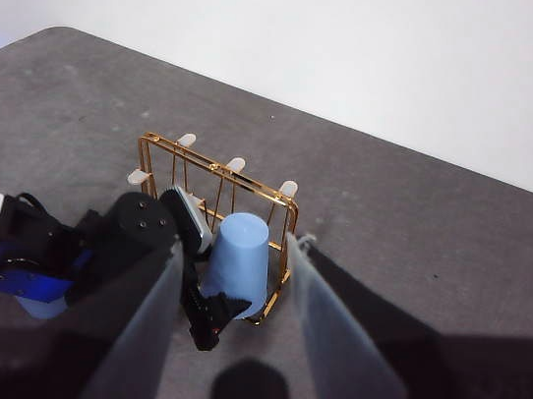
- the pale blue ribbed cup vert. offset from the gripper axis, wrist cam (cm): down by 20
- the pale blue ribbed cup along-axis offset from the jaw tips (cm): 30
